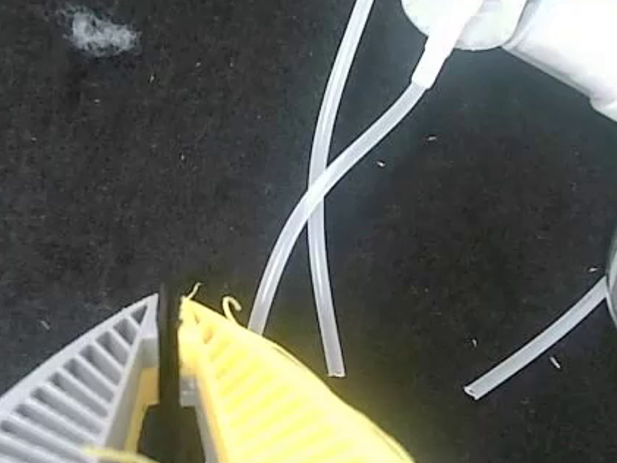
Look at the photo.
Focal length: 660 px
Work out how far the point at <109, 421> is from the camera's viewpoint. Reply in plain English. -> 9.3 cm, roughly.
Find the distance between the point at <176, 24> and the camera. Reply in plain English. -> 13.8 cm, roughly.
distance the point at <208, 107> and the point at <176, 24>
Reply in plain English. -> Looks like 1.9 cm.
